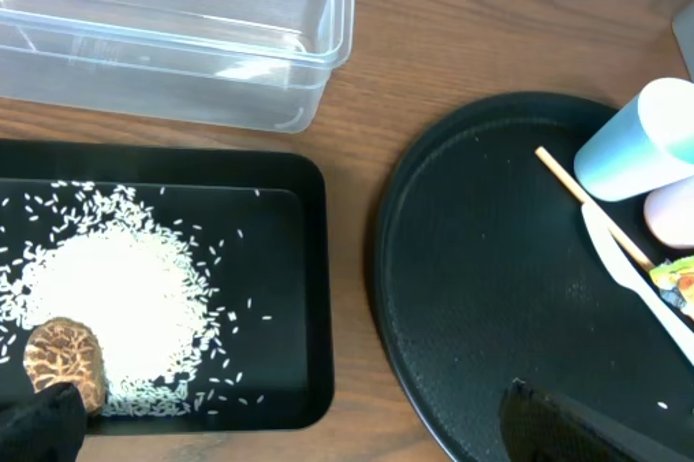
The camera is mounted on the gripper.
Should a rope on the light-blue cup be pulled leftwards to centre it in the frame? -> yes
To centre the light-blue cup in view, should the wrist camera pan right or left? -> right
